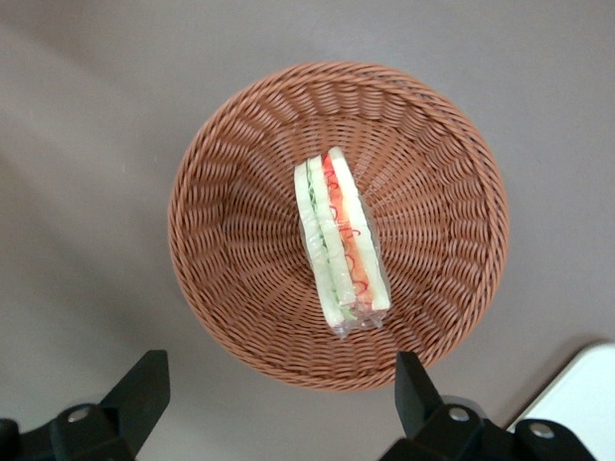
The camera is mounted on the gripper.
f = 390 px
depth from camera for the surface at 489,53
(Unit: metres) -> 0.337 metres
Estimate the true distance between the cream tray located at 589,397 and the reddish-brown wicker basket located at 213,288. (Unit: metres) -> 0.407 metres
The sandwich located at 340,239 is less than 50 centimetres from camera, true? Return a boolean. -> True
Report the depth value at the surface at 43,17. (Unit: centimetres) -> 36.5 centimetres
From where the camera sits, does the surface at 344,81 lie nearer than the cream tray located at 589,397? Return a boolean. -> True
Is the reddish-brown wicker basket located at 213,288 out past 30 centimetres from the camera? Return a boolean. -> True
